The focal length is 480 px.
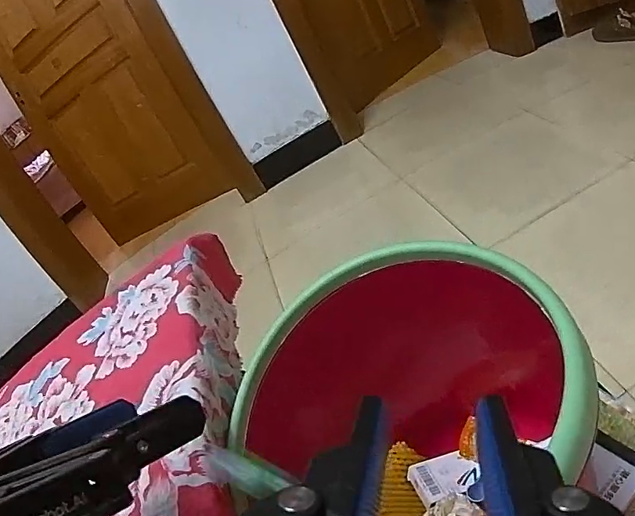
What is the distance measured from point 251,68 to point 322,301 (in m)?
1.526

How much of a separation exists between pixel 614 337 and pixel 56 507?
87.4 cm

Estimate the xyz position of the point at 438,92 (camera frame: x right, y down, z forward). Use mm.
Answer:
(479, -700, 1894)

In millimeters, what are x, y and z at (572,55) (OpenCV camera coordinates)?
(1014, -877, 1677)

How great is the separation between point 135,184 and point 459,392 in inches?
80.08

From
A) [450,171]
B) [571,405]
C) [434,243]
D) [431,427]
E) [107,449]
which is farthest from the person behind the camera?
[450,171]

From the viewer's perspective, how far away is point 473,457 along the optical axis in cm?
41.5

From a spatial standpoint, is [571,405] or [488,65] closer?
[571,405]

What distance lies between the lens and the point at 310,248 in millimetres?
1450

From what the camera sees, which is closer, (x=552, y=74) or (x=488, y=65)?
(x=552, y=74)

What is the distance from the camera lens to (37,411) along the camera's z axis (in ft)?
1.412

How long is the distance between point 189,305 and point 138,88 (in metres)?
1.738

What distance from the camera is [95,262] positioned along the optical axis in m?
2.114

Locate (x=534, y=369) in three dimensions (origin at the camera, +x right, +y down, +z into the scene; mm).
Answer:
(161, 84, 327)

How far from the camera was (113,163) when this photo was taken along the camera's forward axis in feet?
6.780

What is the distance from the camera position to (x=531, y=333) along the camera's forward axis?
0.957 feet

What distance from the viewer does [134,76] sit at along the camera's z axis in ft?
5.899

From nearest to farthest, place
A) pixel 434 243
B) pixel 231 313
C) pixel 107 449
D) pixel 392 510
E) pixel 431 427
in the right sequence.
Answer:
pixel 107 449 < pixel 434 243 < pixel 392 510 < pixel 431 427 < pixel 231 313

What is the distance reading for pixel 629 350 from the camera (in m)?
0.702

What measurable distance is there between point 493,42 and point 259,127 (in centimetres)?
117.2

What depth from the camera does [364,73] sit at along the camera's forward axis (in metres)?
2.093

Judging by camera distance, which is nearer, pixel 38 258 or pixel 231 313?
pixel 231 313

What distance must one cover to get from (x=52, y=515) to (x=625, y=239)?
1.078m
